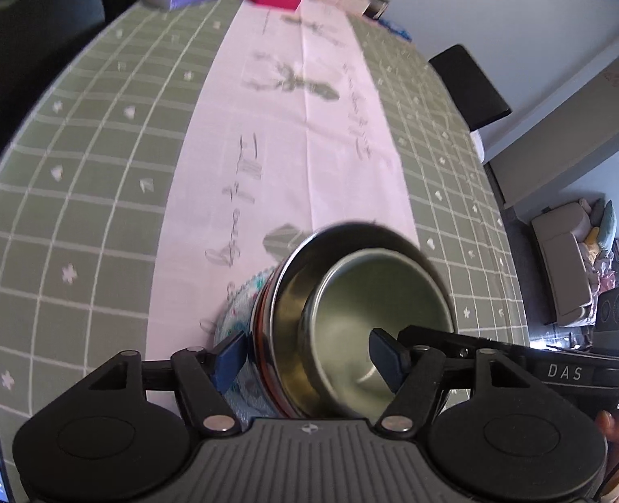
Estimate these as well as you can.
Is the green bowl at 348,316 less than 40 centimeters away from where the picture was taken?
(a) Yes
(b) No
(a) Yes
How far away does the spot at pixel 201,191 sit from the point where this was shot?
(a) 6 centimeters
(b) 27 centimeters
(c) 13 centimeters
(b) 27 centimeters
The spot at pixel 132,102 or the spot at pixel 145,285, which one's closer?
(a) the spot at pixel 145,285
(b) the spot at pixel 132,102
(a) the spot at pixel 145,285
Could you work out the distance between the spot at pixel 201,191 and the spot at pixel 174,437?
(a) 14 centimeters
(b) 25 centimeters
(b) 25 centimeters
